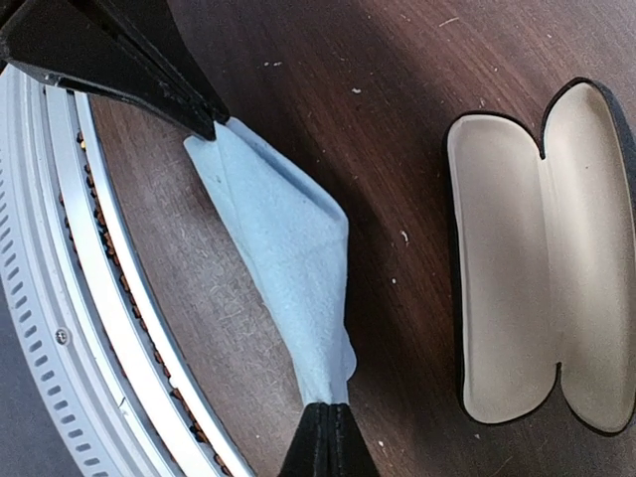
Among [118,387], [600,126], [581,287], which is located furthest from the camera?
[118,387]

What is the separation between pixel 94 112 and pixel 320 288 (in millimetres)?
206

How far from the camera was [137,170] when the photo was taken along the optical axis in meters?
0.179

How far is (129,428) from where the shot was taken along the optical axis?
0.158m

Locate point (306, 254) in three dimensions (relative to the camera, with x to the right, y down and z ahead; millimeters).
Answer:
(-5, 6, 102)

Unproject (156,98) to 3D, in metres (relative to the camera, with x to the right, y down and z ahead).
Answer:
(-0.049, -0.040, 0.085)

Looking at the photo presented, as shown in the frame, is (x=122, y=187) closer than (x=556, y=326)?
No

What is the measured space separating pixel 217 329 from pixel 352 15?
0.206 m

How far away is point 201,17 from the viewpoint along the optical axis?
0.629 feet

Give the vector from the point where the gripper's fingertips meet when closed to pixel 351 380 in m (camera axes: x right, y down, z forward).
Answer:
(0.013, 0.018, 0.068)

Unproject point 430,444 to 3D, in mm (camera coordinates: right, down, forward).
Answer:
(59, 114, 153)

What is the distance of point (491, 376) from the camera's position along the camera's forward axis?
5.78 inches

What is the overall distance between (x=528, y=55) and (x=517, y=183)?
0.103 metres

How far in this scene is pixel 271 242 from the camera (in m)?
0.099

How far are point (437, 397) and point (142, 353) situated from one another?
6.48 inches

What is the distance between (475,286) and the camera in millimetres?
156

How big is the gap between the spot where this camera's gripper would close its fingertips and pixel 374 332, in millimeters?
75

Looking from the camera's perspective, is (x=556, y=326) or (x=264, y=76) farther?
(x=264, y=76)

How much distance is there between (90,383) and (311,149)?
7.70 inches

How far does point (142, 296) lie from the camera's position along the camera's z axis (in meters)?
0.170

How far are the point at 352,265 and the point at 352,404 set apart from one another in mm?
73

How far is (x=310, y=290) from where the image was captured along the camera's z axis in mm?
99

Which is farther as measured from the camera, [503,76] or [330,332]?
[503,76]

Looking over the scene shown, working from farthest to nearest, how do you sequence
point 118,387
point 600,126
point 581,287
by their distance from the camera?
point 118,387
point 581,287
point 600,126

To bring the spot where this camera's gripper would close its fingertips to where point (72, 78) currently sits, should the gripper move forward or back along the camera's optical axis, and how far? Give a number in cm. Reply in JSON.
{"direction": "back", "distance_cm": 3.1}

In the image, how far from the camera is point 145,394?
0.533 feet

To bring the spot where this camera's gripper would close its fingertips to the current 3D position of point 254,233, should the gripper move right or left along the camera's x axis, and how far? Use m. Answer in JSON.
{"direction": "left", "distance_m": 0.022}
